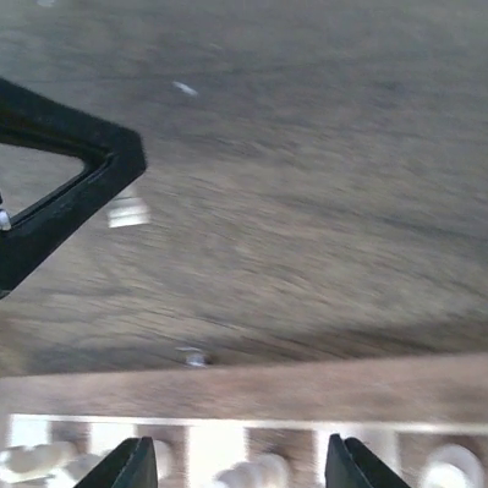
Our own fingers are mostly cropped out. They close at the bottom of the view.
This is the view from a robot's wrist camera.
Operator: How far left/right must the TCP travel to sit in line with the small cream pawn @ x=18, y=464? I need it in cm.
Robot: 10.3 left
Operator: find the forward offset of the small cream pawn @ x=18, y=464 from the fingertips along the approach axis
I need it in cm.
Robot: 9.4
